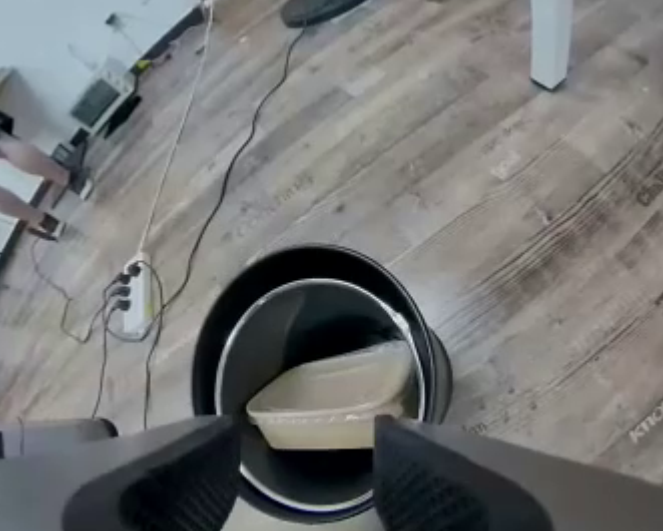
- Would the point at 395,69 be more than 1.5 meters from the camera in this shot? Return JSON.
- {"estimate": false}
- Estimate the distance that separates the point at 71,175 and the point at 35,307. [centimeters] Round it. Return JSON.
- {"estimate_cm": 73}
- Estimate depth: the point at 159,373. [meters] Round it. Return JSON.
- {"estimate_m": 0.65}
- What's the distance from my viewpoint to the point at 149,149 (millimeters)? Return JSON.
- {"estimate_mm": 1100}
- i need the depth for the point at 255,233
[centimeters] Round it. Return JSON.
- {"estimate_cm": 66}
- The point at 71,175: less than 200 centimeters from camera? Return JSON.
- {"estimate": true}
